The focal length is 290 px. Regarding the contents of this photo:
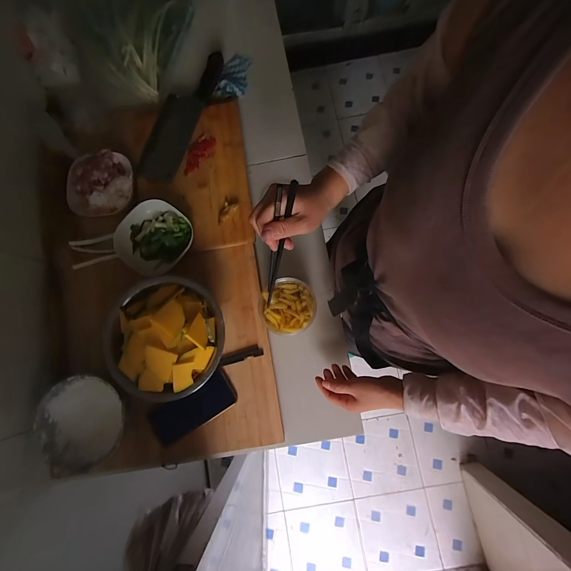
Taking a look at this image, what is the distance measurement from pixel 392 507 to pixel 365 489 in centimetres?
13.2

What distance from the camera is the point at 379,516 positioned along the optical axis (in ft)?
3.945

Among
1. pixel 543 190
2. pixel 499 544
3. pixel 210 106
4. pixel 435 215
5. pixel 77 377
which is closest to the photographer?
pixel 543 190

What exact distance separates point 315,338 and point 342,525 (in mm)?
1114

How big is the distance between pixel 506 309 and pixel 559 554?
3.257 ft

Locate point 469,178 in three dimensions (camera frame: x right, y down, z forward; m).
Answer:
(0.136, -0.079, 0.213)

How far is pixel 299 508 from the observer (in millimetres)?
1227

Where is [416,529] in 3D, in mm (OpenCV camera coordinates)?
(541, 1008, 1187)

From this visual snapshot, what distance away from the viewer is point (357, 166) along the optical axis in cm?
37.3

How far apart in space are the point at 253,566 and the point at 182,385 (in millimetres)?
1188

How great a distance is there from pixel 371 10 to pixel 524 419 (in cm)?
180.4

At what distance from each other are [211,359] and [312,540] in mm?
1192

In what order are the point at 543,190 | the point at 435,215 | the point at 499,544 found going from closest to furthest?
1. the point at 543,190
2. the point at 435,215
3. the point at 499,544

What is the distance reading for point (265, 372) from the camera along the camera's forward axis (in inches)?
22.00

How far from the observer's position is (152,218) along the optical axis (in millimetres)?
605

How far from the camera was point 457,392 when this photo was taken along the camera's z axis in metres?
0.389

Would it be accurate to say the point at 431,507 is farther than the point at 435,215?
Yes

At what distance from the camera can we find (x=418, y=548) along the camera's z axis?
1176 millimetres

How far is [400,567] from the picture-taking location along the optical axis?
3.808ft

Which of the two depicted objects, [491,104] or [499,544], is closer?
[491,104]

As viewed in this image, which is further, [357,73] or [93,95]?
[357,73]

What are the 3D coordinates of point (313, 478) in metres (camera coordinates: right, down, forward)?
(0.120, 0.837, 1.243)

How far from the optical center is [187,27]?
0.708m
